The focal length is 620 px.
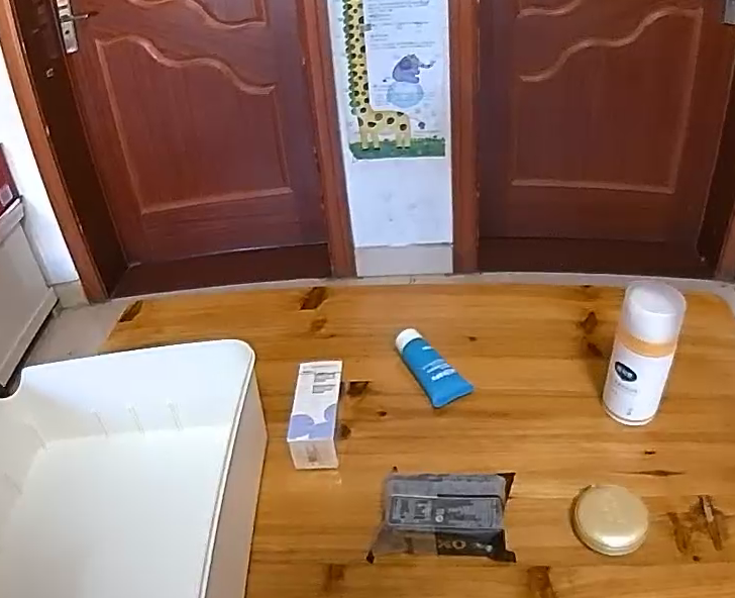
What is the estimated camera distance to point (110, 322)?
186.1cm

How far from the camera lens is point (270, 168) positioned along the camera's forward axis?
190.8 cm

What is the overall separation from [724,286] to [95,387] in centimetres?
184.2

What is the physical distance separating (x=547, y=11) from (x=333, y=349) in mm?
1403

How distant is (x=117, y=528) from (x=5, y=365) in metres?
1.512

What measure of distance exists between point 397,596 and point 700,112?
5.903ft

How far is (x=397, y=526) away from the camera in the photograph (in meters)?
0.367

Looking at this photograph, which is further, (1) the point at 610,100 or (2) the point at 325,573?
(1) the point at 610,100

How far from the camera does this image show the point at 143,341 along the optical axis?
614 mm

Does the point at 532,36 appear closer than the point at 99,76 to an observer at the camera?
Yes

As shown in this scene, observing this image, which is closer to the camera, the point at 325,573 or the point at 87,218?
the point at 325,573

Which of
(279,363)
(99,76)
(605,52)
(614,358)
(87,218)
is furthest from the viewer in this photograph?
(87,218)

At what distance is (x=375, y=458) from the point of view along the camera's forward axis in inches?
17.90

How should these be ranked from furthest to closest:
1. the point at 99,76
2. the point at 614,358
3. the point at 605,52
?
the point at 99,76
the point at 605,52
the point at 614,358

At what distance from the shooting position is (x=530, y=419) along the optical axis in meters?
0.468

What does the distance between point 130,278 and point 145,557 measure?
1.803 meters

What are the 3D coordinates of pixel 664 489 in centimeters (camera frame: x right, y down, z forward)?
(21.7, 13.0, 39.8)

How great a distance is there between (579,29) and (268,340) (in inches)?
56.67

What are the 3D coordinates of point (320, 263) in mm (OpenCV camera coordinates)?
(-146, -115, 1949)

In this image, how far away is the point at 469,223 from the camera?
5.749 feet

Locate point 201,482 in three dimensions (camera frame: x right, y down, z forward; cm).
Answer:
(-13.0, 13.5, 45.1)

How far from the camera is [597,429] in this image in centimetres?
45.3

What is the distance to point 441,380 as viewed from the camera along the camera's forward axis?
497 mm
